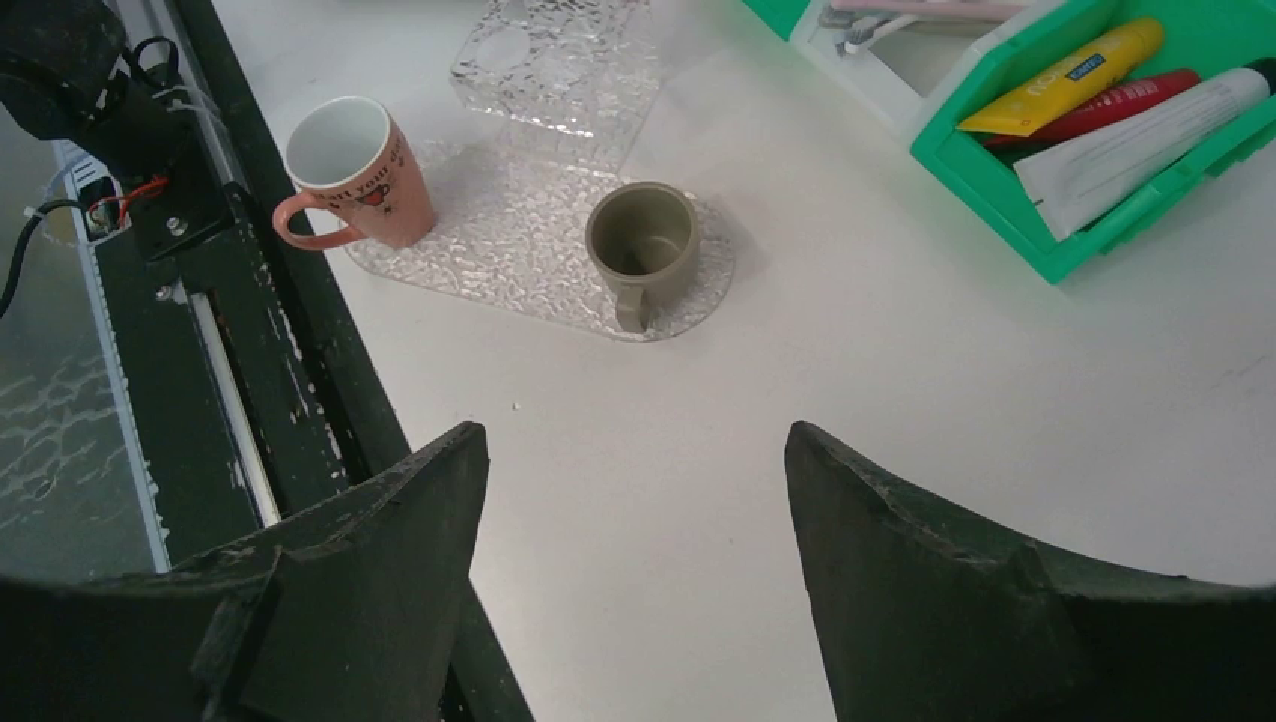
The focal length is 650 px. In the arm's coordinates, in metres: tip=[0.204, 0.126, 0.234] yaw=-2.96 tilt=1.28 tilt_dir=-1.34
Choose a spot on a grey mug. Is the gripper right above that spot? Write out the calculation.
Grey mug: at (644, 226)
Where the gripper would land: (706, 543)
Error right in the image ≈ -0.029 m
Error up in the image ≈ 0.190 m
Image right, in the arm's axes = (cos(yaw), sin(yaw)) = (cos(-2.96), sin(-2.96)) = (-0.984, -0.181)
Image up, in the arm's axes = (-sin(yaw), cos(yaw)) = (0.181, -0.984)
Move = error right × image right + error up × image up = -0.029 × (-0.984, -0.181) + 0.190 × (0.181, -0.984) = (0.063, -0.182) m
New position = tip + move = (0.204, 0.126) + (0.063, -0.182) = (0.267, -0.056) m
Length of the move = √(0.063² + (-0.182)²) = 0.193 m
Lined up (within 0.02 m)? 0.193 ≥ 0.02, so no
